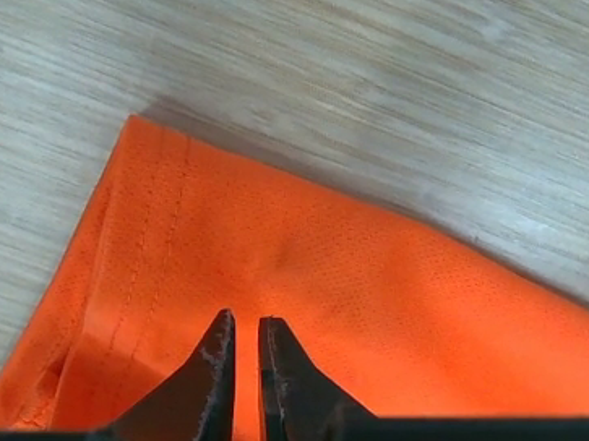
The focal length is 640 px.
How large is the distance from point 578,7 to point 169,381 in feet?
0.407

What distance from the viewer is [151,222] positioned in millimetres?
161

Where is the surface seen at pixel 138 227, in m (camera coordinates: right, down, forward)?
(-0.040, 0.002, 0.161)

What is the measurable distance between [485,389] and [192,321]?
0.086 meters

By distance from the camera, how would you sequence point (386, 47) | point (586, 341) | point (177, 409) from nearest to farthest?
1. point (177, 409)
2. point (386, 47)
3. point (586, 341)

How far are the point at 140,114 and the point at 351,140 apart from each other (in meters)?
0.053

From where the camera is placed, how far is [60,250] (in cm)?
17.2

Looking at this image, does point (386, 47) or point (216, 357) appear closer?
point (216, 357)

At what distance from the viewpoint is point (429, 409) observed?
18.6 cm

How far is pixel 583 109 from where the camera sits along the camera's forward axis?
0.520 ft

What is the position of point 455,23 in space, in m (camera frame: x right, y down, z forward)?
(0.037, -0.046, 0.153)

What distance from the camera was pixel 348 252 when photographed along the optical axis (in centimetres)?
16.5

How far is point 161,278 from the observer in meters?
0.165

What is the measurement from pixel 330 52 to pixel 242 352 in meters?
0.081

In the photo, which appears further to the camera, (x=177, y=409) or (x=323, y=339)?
(x=323, y=339)

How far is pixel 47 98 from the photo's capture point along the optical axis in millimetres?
159

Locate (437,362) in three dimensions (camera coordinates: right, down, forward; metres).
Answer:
(0.040, 0.040, 0.179)

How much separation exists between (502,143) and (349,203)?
4.0 centimetres

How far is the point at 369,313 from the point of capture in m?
0.172

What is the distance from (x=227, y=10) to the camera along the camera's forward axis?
152 mm

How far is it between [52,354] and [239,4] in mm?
107

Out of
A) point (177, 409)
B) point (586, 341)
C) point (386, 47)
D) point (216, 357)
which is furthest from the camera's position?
point (586, 341)
